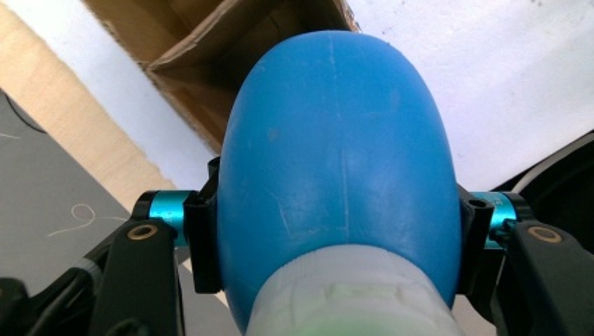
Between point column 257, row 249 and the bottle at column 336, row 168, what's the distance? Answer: Close to 0.025 m.
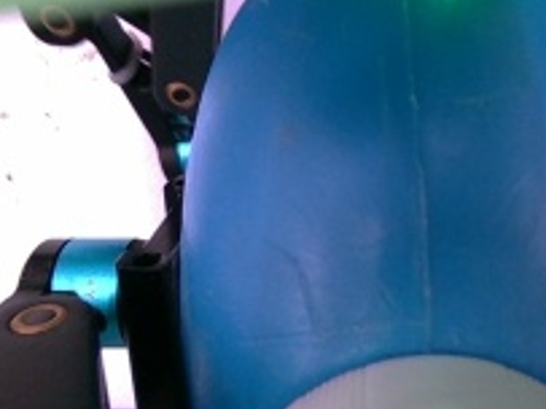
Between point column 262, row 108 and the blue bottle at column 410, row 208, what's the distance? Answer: Close to 0.020 m.
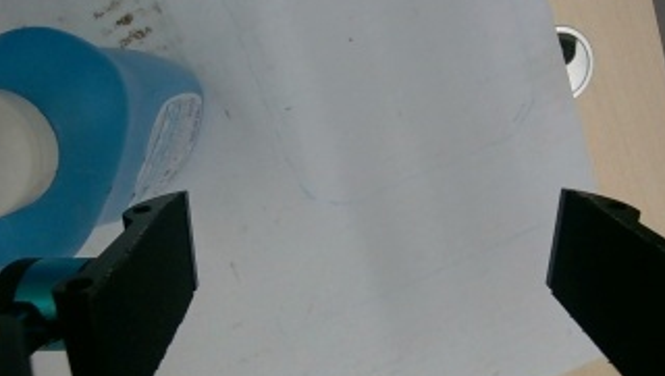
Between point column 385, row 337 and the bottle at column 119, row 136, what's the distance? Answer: Close to 0.252 m.
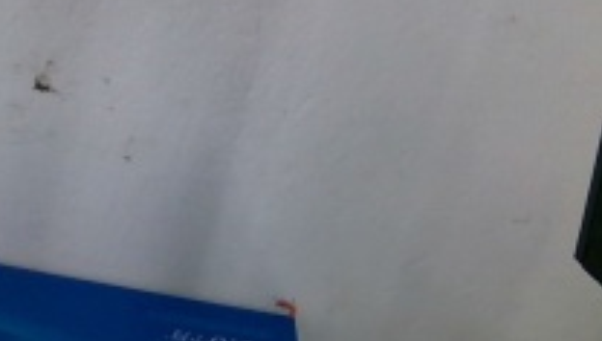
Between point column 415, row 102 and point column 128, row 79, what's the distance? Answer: Close to 0.110 m.
